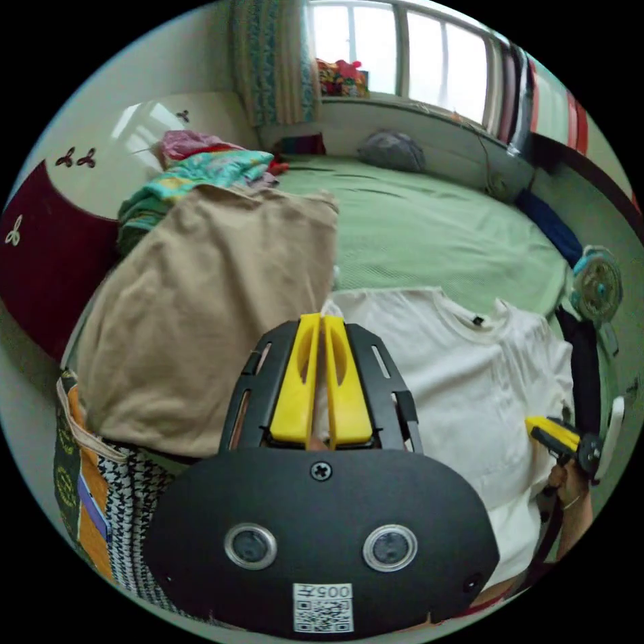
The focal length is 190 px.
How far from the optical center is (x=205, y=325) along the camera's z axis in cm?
14.9

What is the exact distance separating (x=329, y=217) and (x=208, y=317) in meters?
0.173

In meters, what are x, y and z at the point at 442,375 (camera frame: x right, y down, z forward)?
(0.164, 0.073, 0.223)

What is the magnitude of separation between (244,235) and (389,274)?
242 mm

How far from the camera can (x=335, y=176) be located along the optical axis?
673 millimetres

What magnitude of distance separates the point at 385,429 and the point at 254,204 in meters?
0.270

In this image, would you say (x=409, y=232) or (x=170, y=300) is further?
(x=409, y=232)

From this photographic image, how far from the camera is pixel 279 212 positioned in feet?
0.691

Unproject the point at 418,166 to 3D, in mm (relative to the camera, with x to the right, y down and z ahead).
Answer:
(554, -903, 797)

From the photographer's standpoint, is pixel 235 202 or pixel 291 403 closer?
pixel 291 403

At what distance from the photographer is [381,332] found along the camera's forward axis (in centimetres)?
25.8

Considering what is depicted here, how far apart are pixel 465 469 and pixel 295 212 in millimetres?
396

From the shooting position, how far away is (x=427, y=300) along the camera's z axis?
288 millimetres

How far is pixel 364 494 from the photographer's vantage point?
3.9 centimetres

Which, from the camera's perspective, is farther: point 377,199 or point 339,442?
point 377,199

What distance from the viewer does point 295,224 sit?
20.5 cm

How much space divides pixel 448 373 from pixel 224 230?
0.329 meters

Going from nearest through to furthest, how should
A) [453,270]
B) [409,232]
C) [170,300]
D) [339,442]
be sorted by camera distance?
[339,442]
[170,300]
[453,270]
[409,232]

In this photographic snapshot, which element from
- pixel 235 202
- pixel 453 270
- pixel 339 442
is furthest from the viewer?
pixel 453 270

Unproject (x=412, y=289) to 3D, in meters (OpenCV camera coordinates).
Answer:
(0.151, -0.054, 0.292)

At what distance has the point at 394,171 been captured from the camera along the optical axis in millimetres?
766

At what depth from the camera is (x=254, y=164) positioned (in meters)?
0.461

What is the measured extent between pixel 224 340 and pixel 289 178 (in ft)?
2.715
